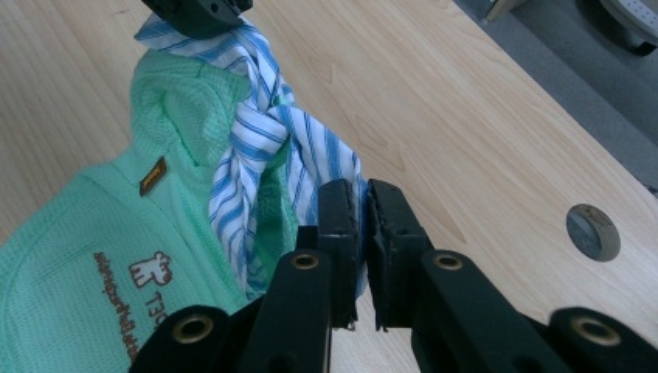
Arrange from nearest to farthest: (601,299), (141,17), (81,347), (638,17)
1. (81,347)
2. (601,299)
3. (141,17)
4. (638,17)

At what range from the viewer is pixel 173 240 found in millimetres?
212

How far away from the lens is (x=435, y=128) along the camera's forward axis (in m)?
0.29

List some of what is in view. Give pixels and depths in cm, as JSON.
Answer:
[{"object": "green garment", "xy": [93, 233], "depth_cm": 21.0}]

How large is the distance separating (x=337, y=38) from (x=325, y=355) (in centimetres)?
30.7

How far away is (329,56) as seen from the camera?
300mm

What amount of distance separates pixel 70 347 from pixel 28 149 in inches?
5.29

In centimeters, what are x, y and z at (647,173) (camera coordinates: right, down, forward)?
(94.2, -4.1, 98.4)

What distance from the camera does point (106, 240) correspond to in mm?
210

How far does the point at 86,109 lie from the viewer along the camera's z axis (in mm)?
243

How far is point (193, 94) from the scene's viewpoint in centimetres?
13.1

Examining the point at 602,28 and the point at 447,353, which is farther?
the point at 602,28

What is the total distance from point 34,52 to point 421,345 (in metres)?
0.33

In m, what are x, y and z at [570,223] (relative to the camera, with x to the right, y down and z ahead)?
(0.199, 0.029, 0.274)

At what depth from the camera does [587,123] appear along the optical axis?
102.7cm

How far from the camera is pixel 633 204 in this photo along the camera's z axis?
0.29m

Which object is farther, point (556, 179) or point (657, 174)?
point (657, 174)

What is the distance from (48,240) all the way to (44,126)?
0.08m
